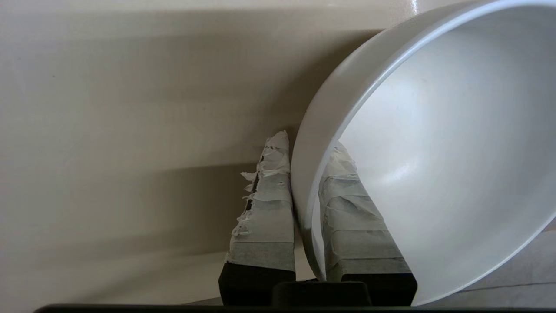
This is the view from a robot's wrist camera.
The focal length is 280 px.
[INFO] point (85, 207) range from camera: 13.9 cm
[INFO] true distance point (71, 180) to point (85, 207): 1.6 cm
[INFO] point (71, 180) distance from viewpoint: 14.1 cm
